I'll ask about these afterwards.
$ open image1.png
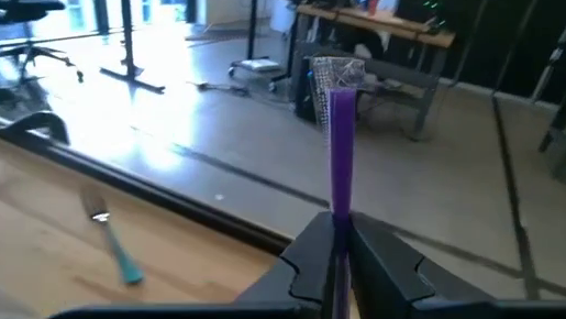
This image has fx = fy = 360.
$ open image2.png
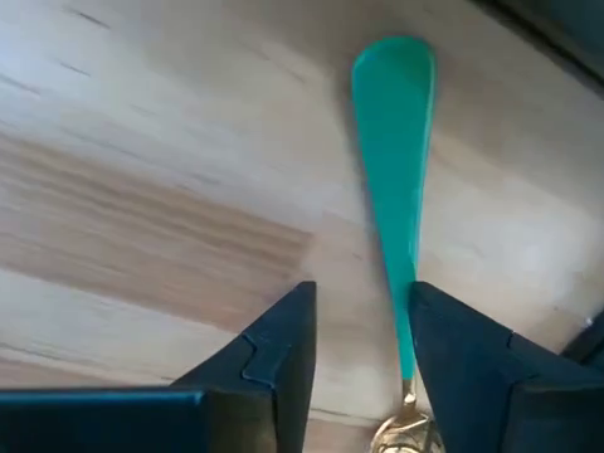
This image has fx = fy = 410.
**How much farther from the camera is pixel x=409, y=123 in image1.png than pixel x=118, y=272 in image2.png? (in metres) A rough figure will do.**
3.0 m

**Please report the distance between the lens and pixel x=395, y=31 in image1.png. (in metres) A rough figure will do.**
around 2.6 m

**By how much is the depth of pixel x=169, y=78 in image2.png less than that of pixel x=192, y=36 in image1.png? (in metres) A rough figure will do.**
4.3 m

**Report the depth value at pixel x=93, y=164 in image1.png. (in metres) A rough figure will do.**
around 0.5 m

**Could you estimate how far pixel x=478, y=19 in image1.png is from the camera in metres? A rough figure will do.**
around 3.8 m

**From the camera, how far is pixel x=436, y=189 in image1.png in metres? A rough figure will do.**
around 2.2 m

